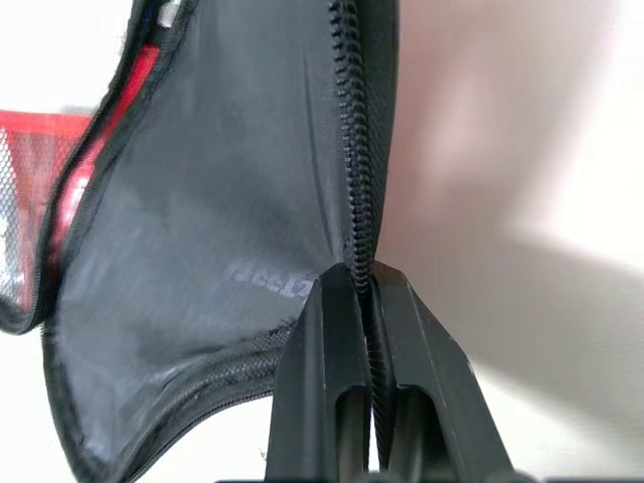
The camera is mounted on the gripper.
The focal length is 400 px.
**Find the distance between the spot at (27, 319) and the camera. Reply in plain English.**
In this image, the depth of the spot at (27, 319) is roughly 21.6 cm.

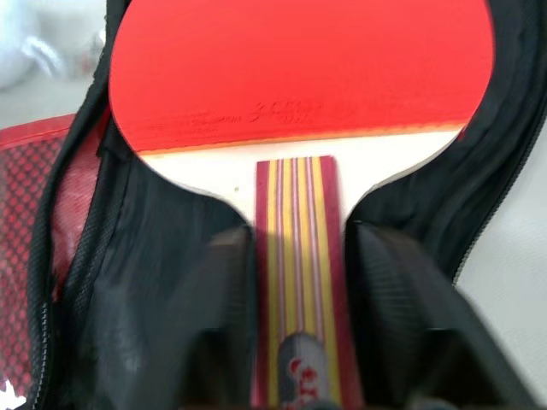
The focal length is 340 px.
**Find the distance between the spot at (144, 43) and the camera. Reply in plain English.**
In this image, the depth of the spot at (144, 43) is roughly 12.3 cm.

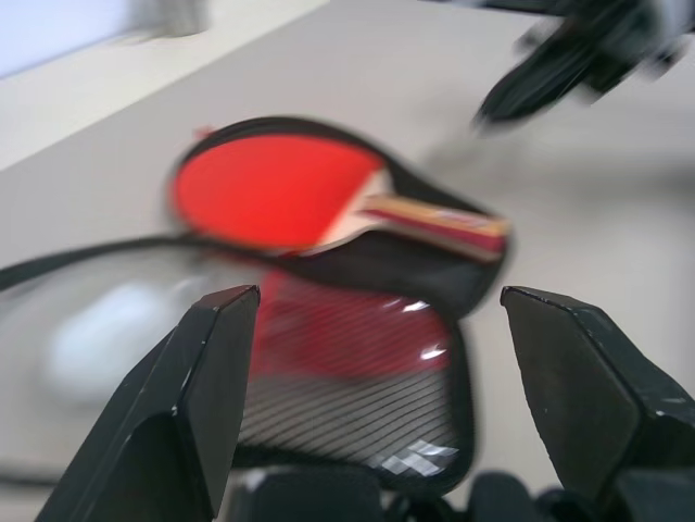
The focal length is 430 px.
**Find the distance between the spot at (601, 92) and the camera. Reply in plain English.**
In this image, the depth of the spot at (601, 92) is roughly 27.0 cm.

